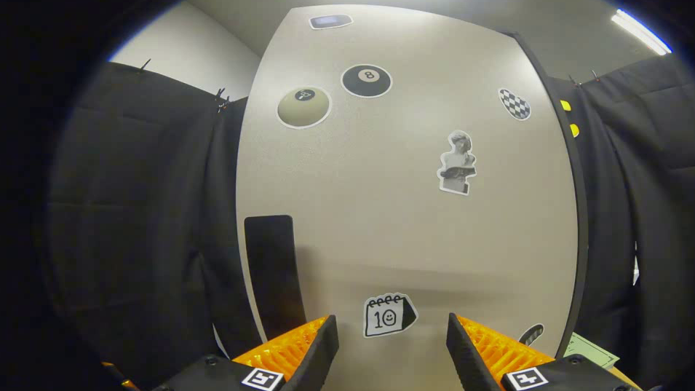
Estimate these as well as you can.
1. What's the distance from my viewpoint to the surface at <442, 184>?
16.4 centimeters, roughly.
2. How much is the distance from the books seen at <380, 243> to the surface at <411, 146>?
I'd need a view that shows the books, and this one doesn't.
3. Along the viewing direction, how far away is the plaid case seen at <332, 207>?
I can't answer that: there isn't a plaid case in the photo.
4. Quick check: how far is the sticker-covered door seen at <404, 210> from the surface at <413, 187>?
Around 2.0 centimeters.
